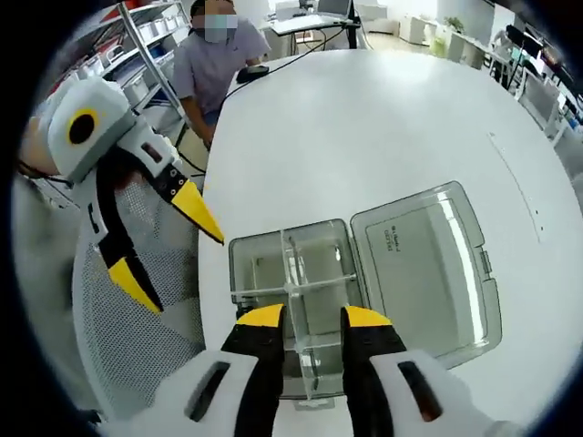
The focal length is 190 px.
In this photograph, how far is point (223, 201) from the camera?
261mm

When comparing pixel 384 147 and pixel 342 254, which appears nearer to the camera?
pixel 342 254

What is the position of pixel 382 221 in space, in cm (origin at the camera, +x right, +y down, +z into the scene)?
(7.1, 0.0, 17.1)

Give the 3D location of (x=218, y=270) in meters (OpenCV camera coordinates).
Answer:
(-0.112, 0.063, 0.222)

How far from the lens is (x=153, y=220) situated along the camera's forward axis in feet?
0.687

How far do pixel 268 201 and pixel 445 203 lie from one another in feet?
0.684

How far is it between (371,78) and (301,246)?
424mm

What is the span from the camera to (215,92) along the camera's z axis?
806mm

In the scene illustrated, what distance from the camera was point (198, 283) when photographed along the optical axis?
0.239 meters

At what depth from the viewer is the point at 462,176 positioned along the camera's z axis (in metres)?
0.220

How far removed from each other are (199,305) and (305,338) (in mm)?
167

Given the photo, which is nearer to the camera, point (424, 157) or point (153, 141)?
point (153, 141)

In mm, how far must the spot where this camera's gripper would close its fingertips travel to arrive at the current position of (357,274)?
40

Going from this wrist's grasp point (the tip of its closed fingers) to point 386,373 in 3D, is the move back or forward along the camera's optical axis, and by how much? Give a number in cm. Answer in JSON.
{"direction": "back", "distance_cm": 8.0}

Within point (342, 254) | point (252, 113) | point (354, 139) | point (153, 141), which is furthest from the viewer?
point (252, 113)

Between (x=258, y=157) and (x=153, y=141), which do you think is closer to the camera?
(x=153, y=141)

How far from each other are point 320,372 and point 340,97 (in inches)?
17.37

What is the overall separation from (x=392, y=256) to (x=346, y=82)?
39.5 cm

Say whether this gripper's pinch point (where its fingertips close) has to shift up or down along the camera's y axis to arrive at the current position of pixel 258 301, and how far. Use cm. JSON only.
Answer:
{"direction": "down", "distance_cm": 3.1}

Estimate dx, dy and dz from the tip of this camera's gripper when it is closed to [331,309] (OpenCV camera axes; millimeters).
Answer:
(15, 36, 58)

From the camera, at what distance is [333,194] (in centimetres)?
23.8

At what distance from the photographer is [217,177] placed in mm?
282

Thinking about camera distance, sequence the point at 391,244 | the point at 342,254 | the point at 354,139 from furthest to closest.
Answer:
1. the point at 354,139
2. the point at 342,254
3. the point at 391,244

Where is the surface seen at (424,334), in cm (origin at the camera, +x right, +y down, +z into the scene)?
(10.3, 9.8, 12.2)

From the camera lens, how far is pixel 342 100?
12.40 inches

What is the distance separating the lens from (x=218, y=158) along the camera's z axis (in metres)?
0.300

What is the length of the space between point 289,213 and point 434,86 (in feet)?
1.652
